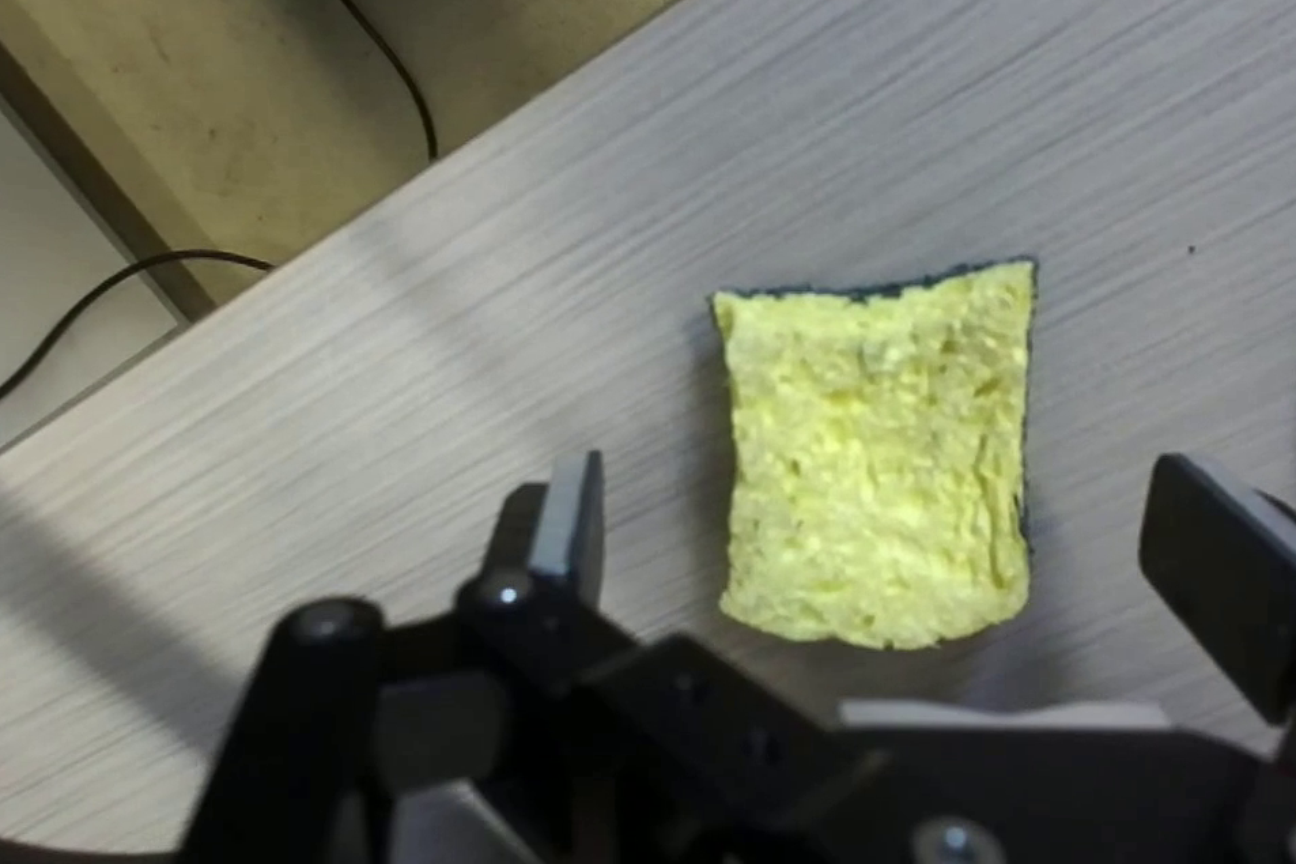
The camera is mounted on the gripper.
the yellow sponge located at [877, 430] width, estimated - 5 cm
